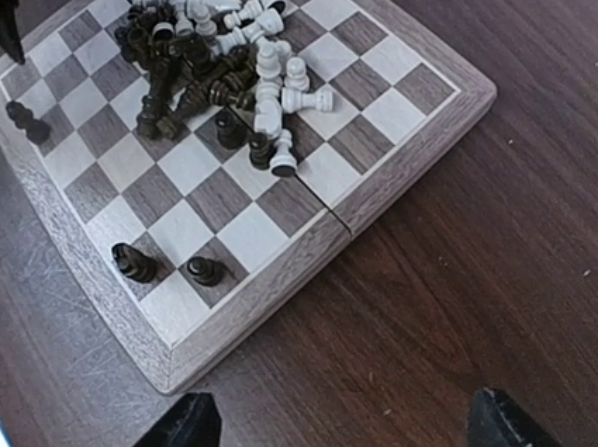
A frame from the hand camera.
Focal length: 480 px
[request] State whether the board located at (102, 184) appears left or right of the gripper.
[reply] Left.
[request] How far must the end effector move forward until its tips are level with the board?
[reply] 18.3 cm.
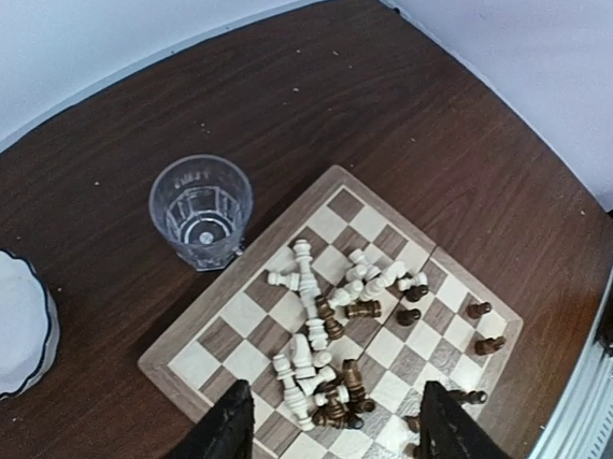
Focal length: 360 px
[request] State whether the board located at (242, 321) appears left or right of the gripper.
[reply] Left.
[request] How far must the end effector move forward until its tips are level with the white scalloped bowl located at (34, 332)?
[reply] 11.2 cm.
